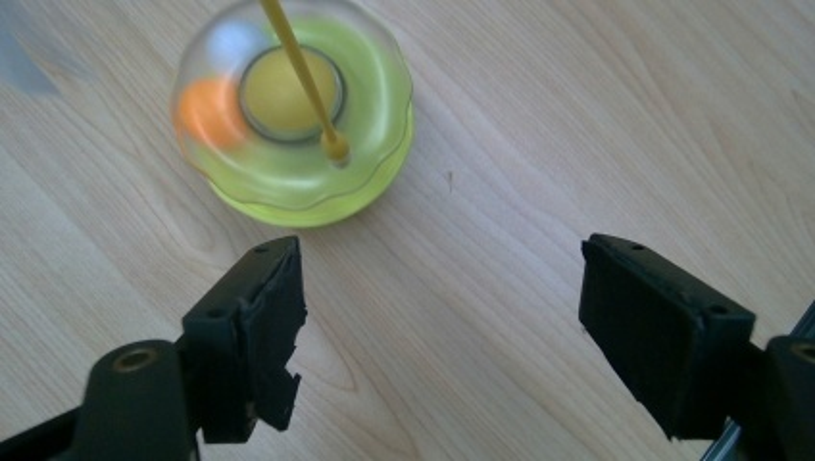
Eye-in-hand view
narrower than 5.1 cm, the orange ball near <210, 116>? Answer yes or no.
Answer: Yes
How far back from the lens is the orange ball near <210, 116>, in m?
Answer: Roughly 0.143 m
